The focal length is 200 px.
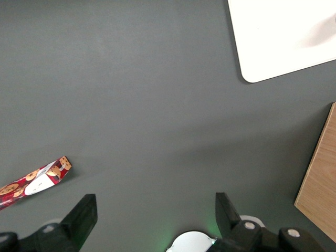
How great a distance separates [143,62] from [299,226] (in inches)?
29.55

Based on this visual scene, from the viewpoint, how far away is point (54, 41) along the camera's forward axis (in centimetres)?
52.7

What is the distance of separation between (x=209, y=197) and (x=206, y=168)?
0.337 ft

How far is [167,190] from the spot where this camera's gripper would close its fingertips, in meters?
0.51

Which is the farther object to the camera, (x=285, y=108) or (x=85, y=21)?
(x=285, y=108)

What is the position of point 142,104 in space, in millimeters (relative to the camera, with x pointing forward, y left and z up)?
(577, 76, 68)

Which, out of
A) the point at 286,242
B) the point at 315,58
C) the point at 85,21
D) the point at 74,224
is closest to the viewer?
the point at 286,242

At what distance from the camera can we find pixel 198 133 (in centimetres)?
60.5

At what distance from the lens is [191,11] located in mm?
521

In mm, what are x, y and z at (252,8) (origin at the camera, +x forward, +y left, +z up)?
(522, -215, 310)

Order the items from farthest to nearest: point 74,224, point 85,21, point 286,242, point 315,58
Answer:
point 315,58, point 85,21, point 74,224, point 286,242

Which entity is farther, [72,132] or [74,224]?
[72,132]

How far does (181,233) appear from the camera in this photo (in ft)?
2.28

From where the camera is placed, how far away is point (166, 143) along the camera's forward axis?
1.999 feet

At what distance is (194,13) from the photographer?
523 millimetres

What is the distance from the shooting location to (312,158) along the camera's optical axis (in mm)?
618

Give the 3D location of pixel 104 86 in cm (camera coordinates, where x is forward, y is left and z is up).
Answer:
(56.1, 17.9, 11.6)

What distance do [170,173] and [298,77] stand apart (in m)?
0.46

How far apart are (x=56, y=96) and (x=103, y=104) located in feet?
0.43

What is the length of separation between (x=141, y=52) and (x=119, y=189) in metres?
0.42

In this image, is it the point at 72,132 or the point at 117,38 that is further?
the point at 72,132

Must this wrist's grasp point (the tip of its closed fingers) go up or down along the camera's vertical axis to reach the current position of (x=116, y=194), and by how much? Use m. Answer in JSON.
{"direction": "down", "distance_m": 0.158}

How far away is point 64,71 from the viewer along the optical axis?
548 mm

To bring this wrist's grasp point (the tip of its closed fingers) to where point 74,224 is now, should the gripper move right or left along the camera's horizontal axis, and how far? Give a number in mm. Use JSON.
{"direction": "left", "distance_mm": 42}

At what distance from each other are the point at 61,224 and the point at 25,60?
0.58 meters

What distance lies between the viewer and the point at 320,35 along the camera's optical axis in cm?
54.5

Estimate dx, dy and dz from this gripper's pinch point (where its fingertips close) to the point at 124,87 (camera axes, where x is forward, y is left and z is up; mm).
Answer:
(400, 112, 167)
